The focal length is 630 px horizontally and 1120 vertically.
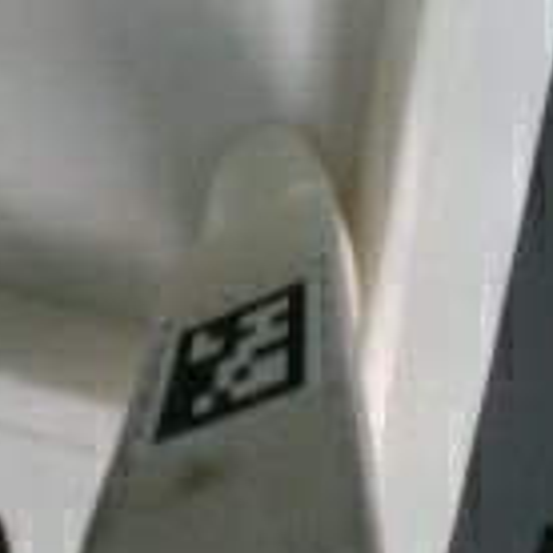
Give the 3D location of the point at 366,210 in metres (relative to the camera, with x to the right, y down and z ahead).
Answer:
(0.020, -0.009, 0.146)

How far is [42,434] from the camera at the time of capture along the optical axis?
133mm

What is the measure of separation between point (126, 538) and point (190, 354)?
0.026m

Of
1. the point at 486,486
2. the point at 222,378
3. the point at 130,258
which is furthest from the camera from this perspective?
the point at 486,486

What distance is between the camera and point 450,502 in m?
0.147

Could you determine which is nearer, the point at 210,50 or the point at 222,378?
the point at 222,378

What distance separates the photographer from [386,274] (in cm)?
13.4

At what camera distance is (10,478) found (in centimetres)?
13.3

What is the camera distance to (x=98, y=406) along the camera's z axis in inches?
5.28

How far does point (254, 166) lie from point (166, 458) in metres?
0.068

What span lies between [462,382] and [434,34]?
44 millimetres

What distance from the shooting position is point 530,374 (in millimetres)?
176

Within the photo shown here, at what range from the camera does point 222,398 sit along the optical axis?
0.273 feet

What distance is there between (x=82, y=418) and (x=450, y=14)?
3.48 inches

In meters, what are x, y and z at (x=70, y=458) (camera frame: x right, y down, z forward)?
(-0.044, 0.022, 0.134)

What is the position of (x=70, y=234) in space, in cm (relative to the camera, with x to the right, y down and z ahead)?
(-5.0, -0.6, 15.1)

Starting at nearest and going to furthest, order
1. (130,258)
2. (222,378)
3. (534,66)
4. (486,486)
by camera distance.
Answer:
(222,378) → (534,66) → (130,258) → (486,486)

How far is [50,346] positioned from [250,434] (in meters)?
0.082

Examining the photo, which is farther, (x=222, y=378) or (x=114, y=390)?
(x=114, y=390)

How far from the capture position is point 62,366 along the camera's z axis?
138 millimetres

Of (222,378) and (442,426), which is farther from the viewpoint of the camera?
(442,426)

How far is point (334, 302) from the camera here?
0.091 meters

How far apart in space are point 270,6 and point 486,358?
6.5 centimetres
